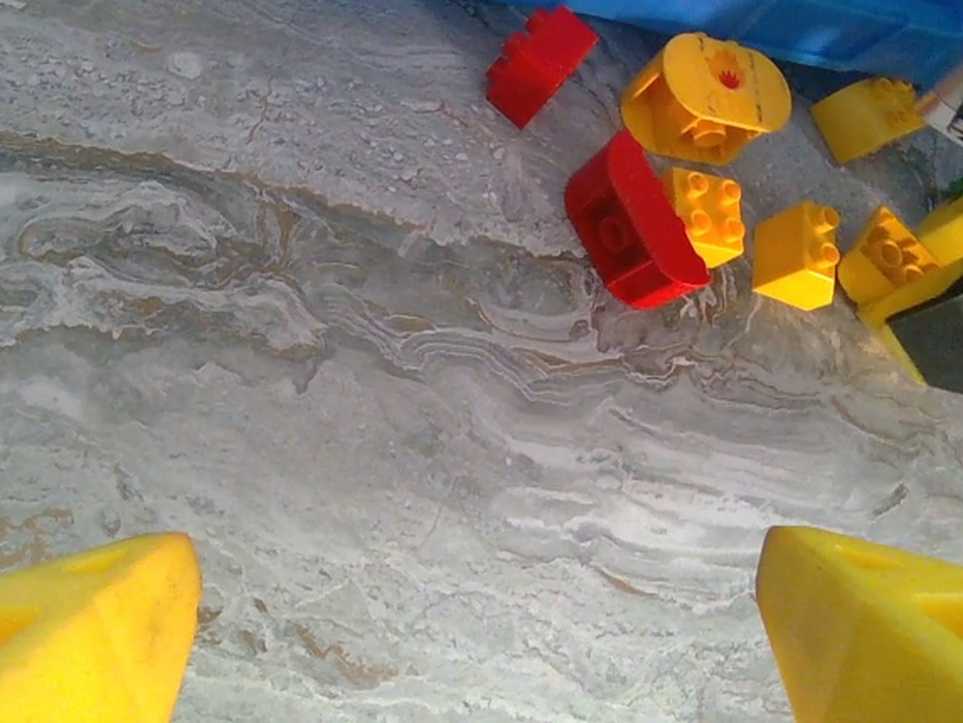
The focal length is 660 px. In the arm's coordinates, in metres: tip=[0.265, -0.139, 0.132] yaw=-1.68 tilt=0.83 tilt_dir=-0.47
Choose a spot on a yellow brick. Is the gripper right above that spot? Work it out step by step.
Yellow brick: at (797, 255)
Spot straight below the gripper: (335, 549)
Gap right in the image: about 0.172 m
Gap up in the image: about 0.108 m
Image right, in the arm's axes = (cos(yaw), sin(yaw)) = (cos(-1.68), sin(-1.68)) = (-0.109, -0.994)
Image up, in the arm's axes = (-sin(yaw), cos(yaw)) = (0.994, -0.109)
Move = gap right * image right + gap up * image up = 0.172 * (-0.109, -0.994) + 0.108 * (0.994, -0.109) = (0.089, -0.183) m
Target = tip + move = (0.265, -0.139) + (0.089, -0.183) = (0.354, -0.322) m
Distance to move = sqrt(0.089^2 + (-0.183)^2) = 0.203 m
Lined up (within 0.02 m)? 0.203 >= 0.02, so no
